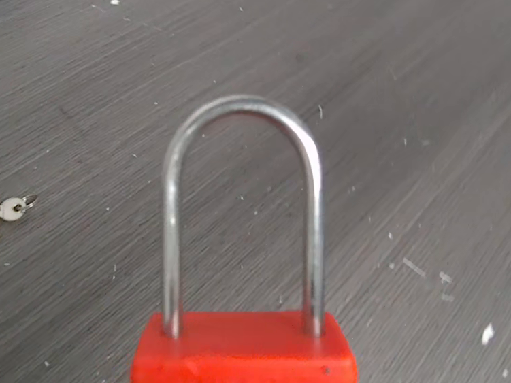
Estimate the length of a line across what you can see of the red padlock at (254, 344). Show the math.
Real size ~ 3.8 cm
Opposite edges: (139, 344), (348, 344)
Size in pixels = 348 - 139 = 209 px
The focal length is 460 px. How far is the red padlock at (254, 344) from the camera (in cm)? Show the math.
Distance = focal length * real size / size in pixels = 460 * 3.8 / 209 = 8.4 cm
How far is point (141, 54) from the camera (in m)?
0.394
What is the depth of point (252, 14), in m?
0.444
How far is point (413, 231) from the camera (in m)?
0.331
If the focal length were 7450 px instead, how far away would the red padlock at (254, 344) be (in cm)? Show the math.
Distance = focal length * real size / size in pixels = 7450 * 3.8 / 209 = 135.5 cm
